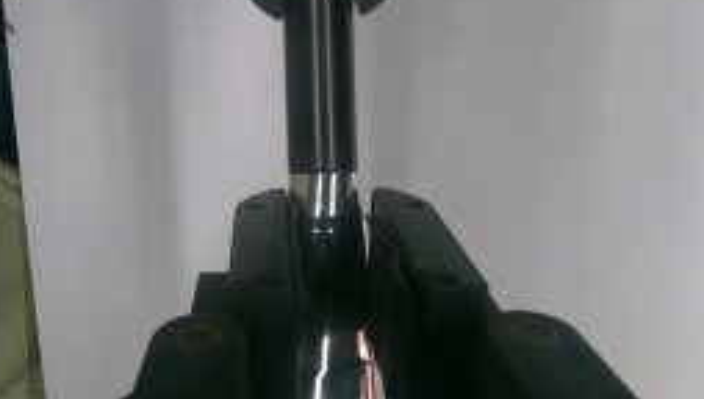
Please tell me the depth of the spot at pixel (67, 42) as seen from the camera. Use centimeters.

17.8

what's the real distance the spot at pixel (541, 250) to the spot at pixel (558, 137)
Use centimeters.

3.9

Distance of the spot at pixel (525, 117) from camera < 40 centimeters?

Yep

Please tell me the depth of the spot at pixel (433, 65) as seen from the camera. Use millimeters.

196

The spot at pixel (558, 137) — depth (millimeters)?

207

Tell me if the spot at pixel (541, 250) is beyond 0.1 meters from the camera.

Yep

